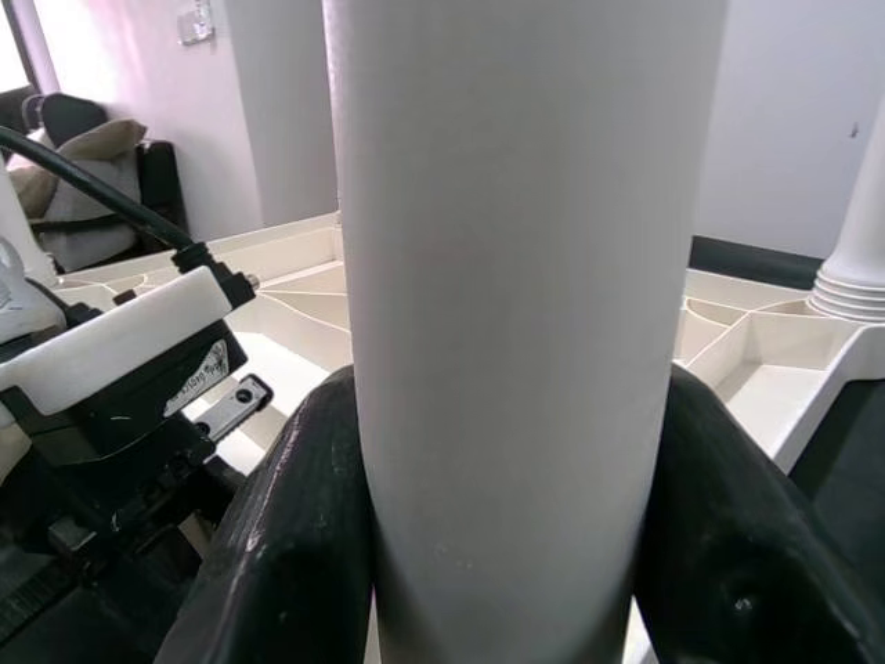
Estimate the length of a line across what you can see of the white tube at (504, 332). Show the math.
Actual span ≈ 3.4 cm
Endpoints: (354, 332), (674, 332)
Apparent span = 674 - 354 = 320 px
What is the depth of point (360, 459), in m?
0.063
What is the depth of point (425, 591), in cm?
6.2
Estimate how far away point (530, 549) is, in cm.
5.7
